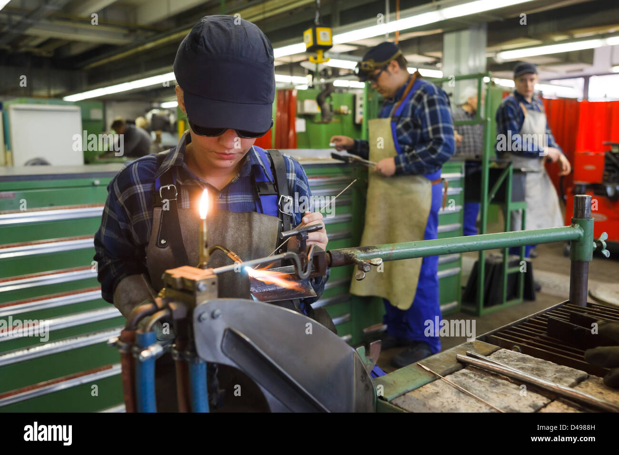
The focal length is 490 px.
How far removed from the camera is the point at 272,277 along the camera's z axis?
96 centimetres

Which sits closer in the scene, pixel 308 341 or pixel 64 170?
pixel 308 341

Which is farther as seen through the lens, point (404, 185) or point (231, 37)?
point (404, 185)

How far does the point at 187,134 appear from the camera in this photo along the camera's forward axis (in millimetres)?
1271

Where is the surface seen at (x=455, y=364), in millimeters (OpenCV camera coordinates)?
(315, 296, 1051)

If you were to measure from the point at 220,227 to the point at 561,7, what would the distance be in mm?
8071

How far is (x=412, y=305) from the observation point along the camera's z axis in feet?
9.45

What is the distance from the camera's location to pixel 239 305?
0.70 m

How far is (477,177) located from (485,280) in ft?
2.68

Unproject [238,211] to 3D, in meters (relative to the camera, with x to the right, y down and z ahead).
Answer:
(-0.18, -0.04, 1.22)

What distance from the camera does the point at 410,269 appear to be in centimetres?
281

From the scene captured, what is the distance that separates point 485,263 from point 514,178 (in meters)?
0.70

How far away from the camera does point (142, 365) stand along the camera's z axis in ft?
2.10

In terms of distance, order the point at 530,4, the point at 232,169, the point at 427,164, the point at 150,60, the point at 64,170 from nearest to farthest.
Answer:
the point at 232,169 < the point at 64,170 < the point at 427,164 < the point at 530,4 < the point at 150,60

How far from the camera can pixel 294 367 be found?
0.76 metres

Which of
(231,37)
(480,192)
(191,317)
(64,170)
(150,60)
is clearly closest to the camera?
(191,317)

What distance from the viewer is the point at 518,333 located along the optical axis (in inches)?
48.7

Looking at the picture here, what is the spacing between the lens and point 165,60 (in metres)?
10.4

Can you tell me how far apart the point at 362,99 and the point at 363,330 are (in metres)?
2.47

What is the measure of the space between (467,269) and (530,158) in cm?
139

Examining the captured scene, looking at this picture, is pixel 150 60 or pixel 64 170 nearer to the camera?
pixel 64 170

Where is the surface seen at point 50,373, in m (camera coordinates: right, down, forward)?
(-1.06, 0.60, 1.99)

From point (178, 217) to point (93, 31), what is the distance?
8.59 meters
